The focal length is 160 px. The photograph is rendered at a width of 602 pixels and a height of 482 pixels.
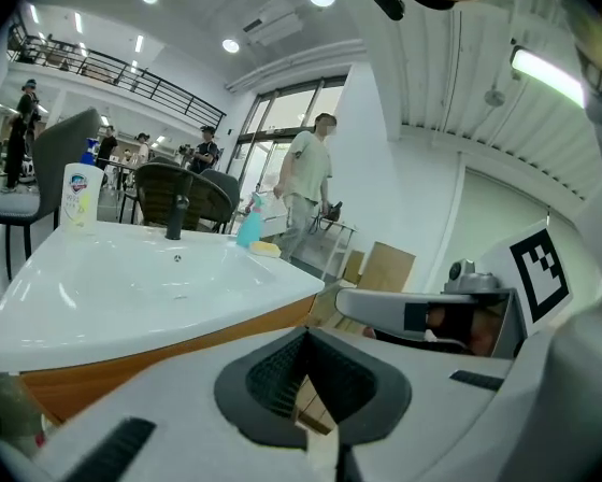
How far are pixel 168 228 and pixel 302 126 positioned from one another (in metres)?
4.02

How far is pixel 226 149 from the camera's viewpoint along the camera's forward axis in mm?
4601

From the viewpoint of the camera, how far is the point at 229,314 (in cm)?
20.6

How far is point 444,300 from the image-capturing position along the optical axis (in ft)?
0.25

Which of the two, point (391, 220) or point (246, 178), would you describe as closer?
point (391, 220)

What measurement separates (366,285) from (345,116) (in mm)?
3039

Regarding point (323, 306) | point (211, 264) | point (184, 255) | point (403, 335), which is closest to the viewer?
point (403, 335)

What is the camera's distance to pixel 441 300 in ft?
0.26

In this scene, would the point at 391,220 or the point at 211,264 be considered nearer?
the point at 211,264

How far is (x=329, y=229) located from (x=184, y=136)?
544.0 cm

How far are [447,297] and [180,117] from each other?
641.0 cm

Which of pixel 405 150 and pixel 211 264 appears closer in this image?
pixel 211 264

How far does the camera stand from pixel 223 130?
4.69 m

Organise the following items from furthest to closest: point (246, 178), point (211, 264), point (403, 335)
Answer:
point (246, 178) → point (211, 264) → point (403, 335)

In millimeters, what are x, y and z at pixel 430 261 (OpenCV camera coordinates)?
(1768, 276, 1845)

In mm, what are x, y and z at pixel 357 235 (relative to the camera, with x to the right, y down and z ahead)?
(864, -94, 2401)

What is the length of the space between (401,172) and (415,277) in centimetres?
154.3

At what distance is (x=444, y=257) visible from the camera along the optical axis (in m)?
1.83

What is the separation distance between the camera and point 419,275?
190.9 centimetres

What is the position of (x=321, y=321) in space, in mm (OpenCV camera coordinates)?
(170, 658, 1234)

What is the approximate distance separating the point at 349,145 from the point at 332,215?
1557 mm

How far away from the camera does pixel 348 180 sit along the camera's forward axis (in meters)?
2.51

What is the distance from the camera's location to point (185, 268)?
14.32 inches
